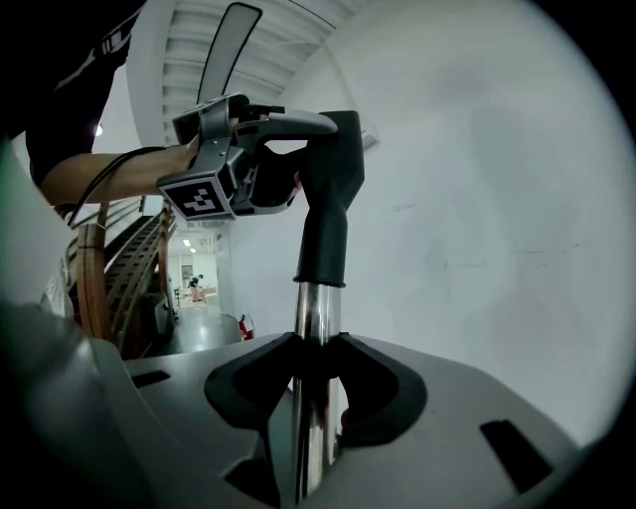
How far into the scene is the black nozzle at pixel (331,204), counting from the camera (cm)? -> 11.7
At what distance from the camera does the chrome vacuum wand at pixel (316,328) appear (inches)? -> 3.8
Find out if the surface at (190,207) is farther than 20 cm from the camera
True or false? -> False
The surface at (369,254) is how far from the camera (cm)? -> 40.6
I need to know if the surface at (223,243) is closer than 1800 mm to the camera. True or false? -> False
